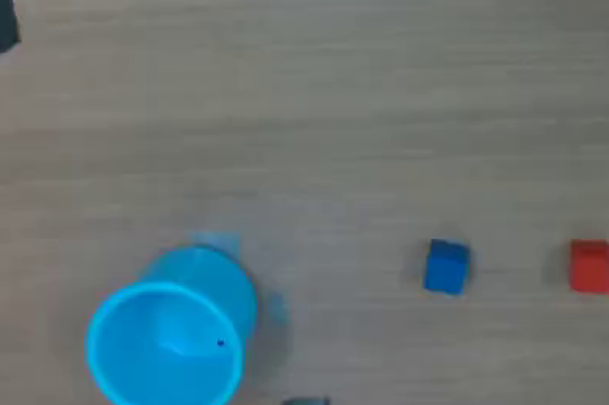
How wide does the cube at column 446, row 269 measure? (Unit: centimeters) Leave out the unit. 2.7
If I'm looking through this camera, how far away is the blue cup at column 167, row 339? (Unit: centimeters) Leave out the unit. 67.1
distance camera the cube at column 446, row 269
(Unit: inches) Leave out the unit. 24.2
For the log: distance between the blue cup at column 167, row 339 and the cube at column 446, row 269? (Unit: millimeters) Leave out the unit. 211
